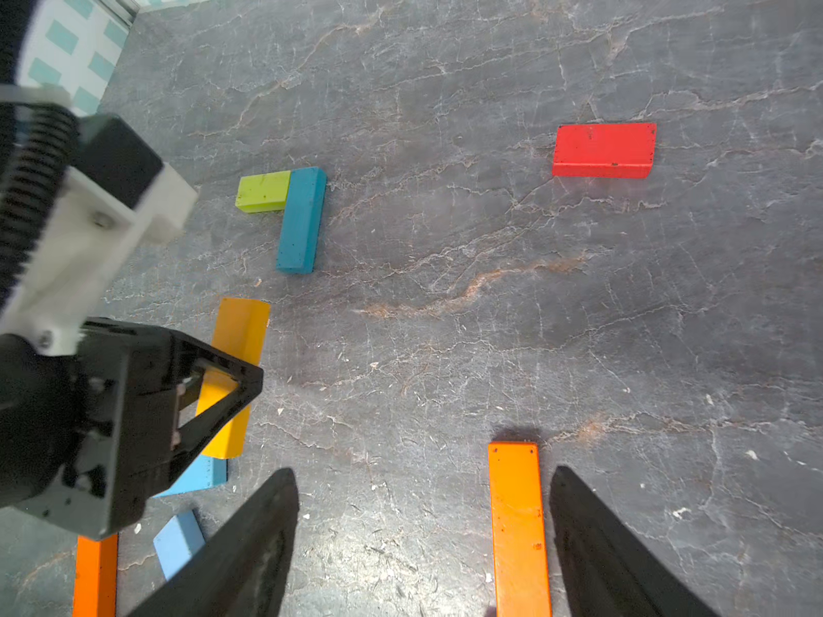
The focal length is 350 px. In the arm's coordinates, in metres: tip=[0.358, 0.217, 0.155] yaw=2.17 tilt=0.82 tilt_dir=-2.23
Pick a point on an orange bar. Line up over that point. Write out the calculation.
Orange bar: at (518, 528)
Spot straight below the gripper: (491, 453)
Offset right in the picture ~ 0.013 m
Offset up in the picture ~ -0.038 m
Picture right, in the arm's axes = (cos(yaw), sin(yaw)) = (cos(2.17), sin(2.17)) = (-0.564, 0.826)
Picture up, in the arm's axes = (-sin(yaw), cos(yaw)) = (-0.826, -0.564)
Move = offset right * picture right + offset up * picture up = 0.013 * (-0.564, 0.826) + (-0.038) * (-0.826, -0.564) = (0.024, 0.032) m
Target = tip + move = (0.358, 0.217) + (0.024, 0.032) = (0.382, 0.249) m
Length of the move = sqrt(0.024**2 + 0.032**2) = 0.040 m
Already lined up (within 0.02 m)? 0.040 >= 0.02, so no
